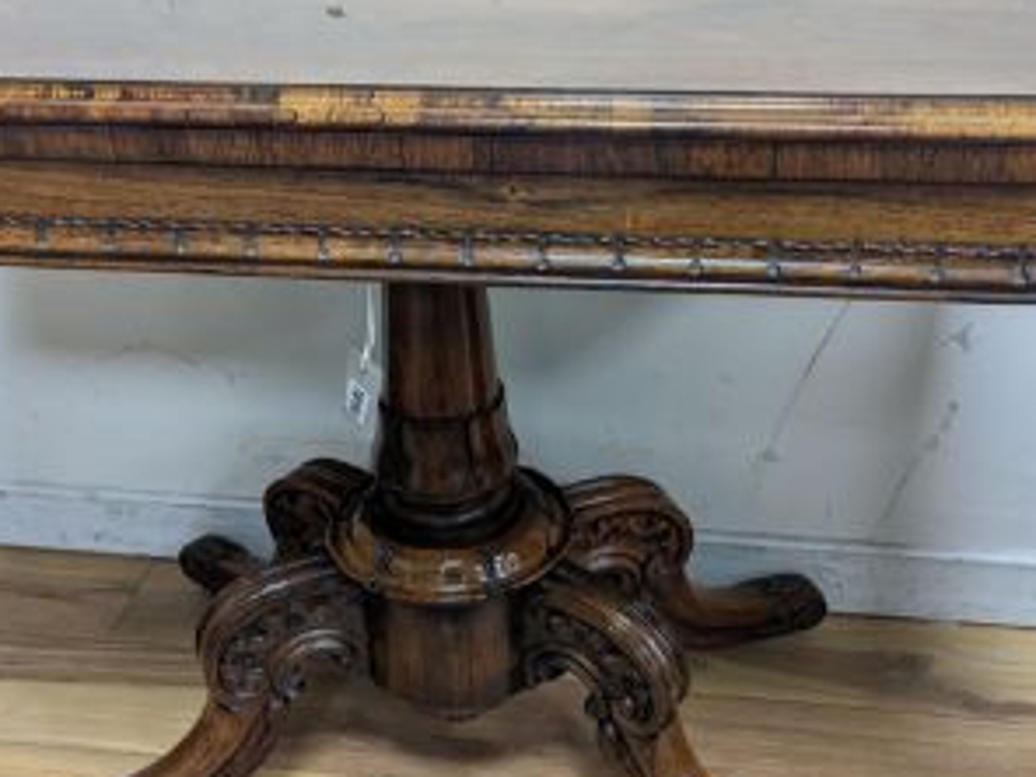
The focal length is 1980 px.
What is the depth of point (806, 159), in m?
1.050
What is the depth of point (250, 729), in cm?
147.2
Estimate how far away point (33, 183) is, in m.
1.114
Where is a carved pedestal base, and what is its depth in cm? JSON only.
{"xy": [470, 621], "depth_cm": 140.5}
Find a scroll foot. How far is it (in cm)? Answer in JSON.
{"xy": [666, 754], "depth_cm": 142.6}
